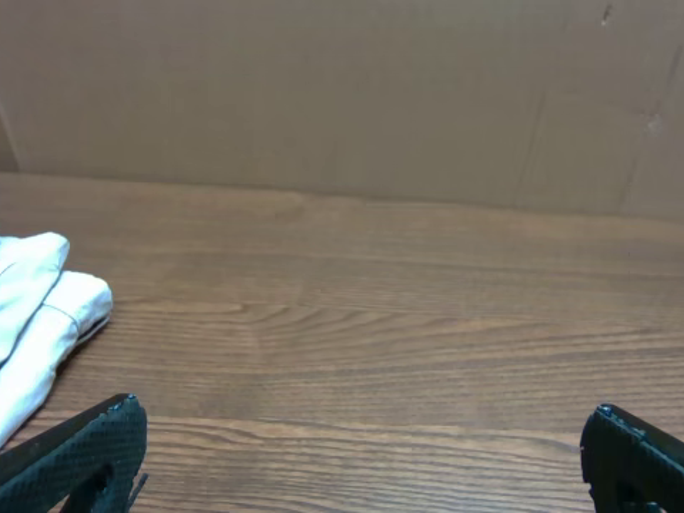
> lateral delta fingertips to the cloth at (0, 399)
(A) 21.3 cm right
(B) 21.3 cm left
(B)
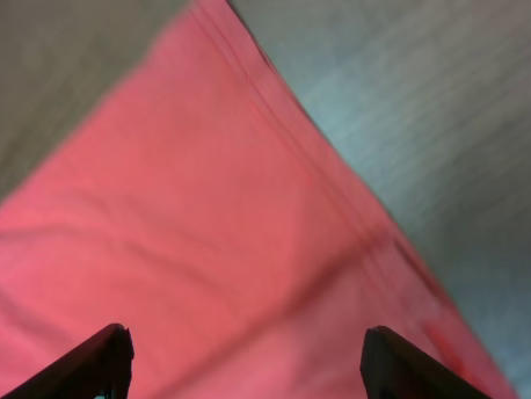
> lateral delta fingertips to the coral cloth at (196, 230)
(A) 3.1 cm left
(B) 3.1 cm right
(A)
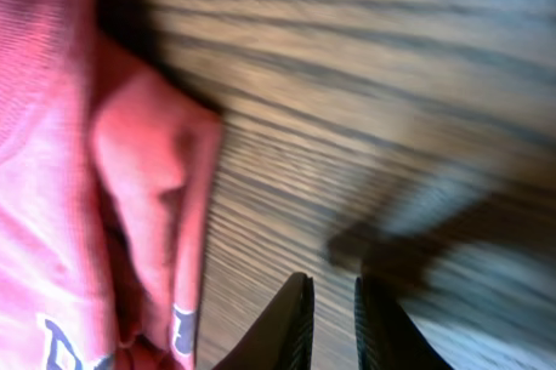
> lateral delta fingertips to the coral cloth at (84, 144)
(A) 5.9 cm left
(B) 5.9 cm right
(A)
